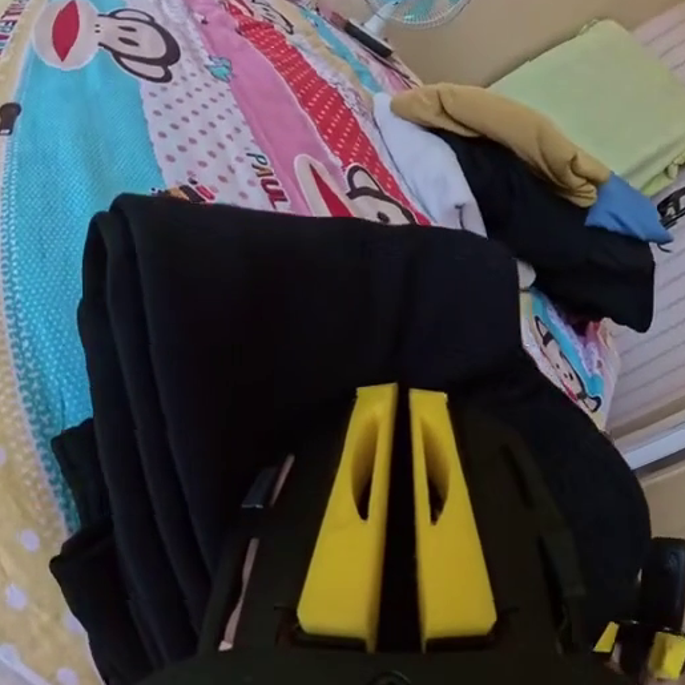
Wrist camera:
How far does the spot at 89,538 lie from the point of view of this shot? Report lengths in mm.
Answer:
100
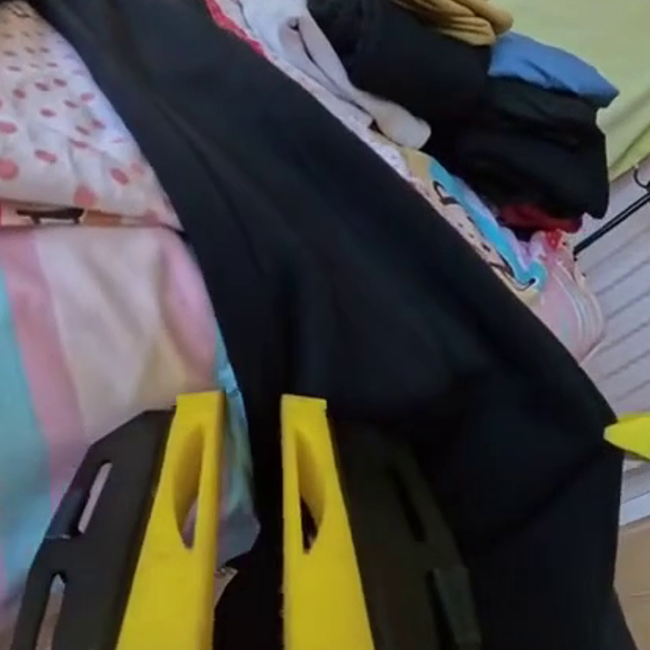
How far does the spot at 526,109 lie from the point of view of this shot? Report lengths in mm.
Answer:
553
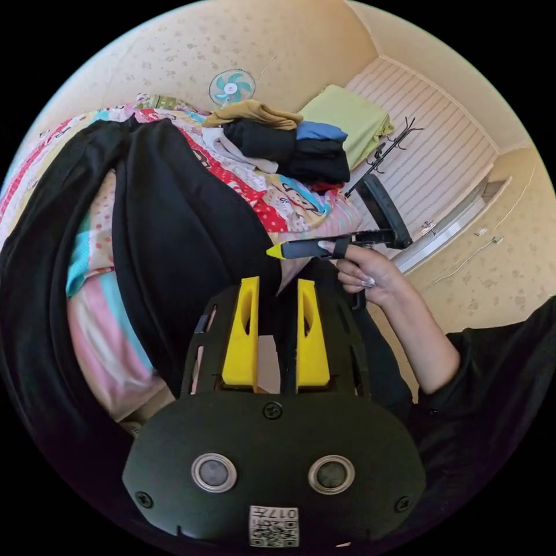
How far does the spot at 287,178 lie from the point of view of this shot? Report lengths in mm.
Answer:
555
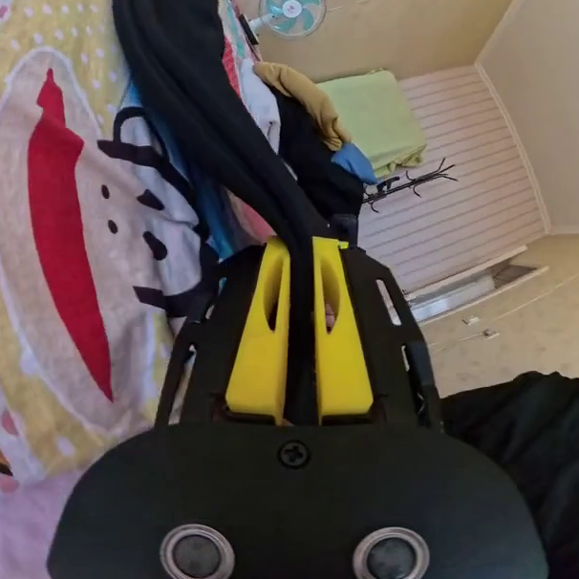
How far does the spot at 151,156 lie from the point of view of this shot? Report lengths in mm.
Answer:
156
